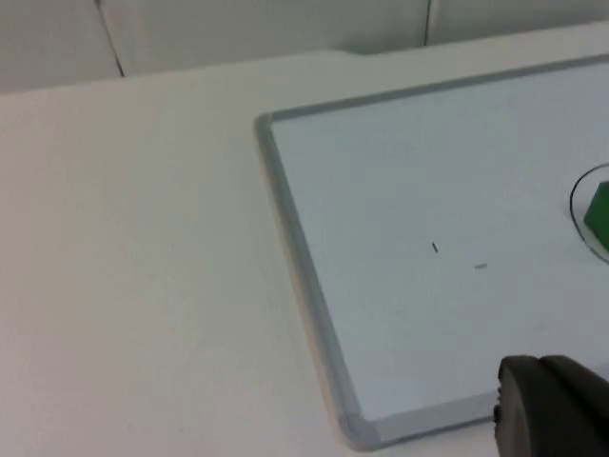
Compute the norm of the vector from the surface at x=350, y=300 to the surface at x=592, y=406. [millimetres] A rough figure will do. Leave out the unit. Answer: 386
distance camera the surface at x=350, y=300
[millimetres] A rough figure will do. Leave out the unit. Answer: 481
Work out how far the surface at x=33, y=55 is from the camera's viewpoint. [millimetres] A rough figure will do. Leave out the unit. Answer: 692
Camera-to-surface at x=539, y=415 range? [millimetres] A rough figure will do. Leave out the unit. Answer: 92
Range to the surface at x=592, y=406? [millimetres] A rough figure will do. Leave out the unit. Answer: 95
